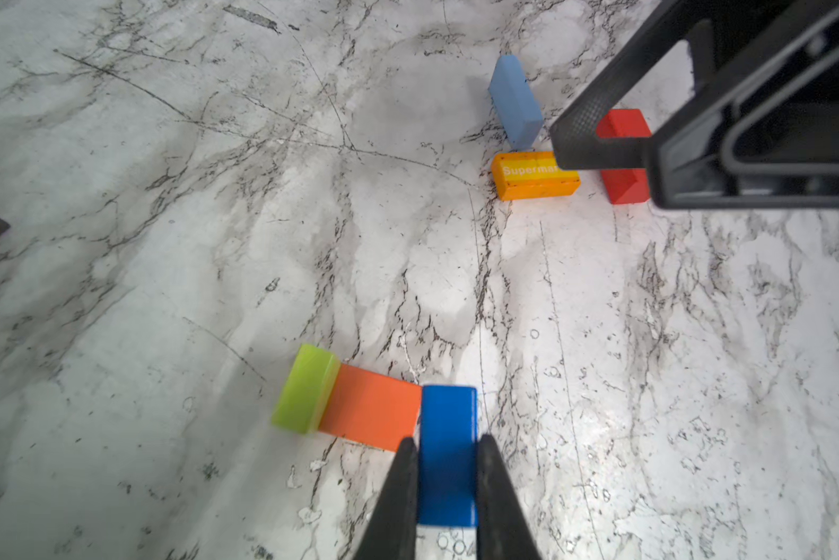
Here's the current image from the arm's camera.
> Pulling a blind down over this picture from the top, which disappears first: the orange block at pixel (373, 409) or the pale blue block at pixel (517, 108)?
the pale blue block
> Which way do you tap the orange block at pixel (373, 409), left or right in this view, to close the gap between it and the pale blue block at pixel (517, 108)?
right
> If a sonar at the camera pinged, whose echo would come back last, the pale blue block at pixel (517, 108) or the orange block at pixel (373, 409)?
the pale blue block
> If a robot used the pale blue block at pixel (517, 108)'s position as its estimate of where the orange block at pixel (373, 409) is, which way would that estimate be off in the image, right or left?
right
